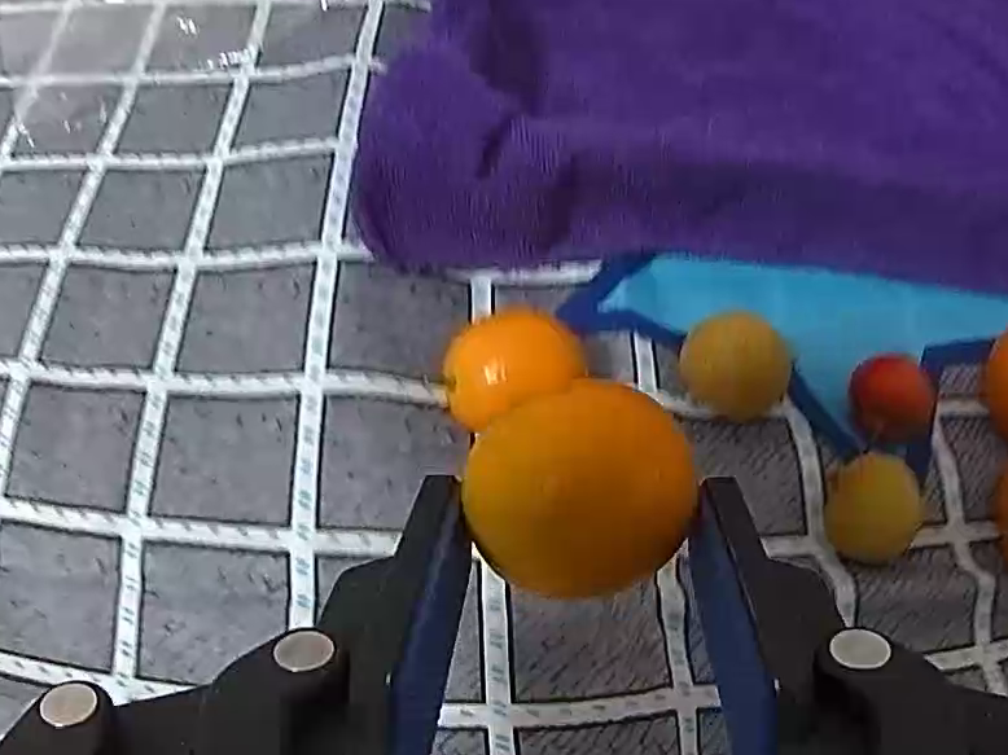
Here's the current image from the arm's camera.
Query: Which direction should the orange at <579, 494> be nudged, left or right, to bring it sideways toward the small red fruit at <889, 389> in the picture?
Result: right
Query: If this photo were rotated a quarter turn clockwise, would the orange at <579, 494> end up above or below the small red fruit at <889, 389>?
Result: above
Query: I want a half-size crop that includes the part of the grey checked cloth at <83, 394>. Which half do I discard, left or right?
Result: right
